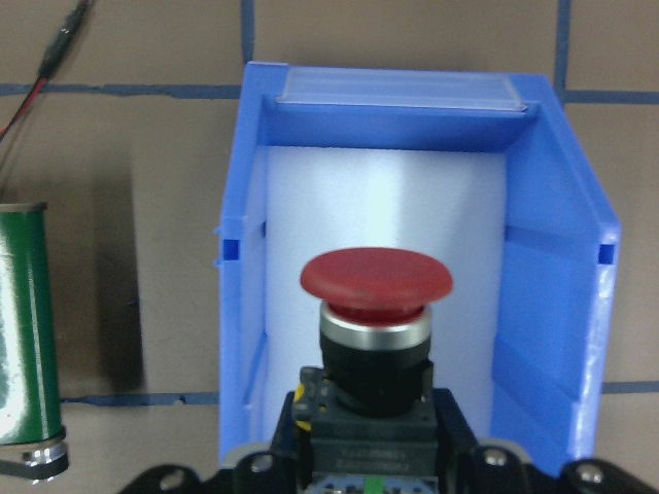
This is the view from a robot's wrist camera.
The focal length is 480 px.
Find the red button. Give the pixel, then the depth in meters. column 377, row 279, 0.13 m
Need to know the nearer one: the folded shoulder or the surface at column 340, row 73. not in this picture
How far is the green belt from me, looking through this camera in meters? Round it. can't see any green belt
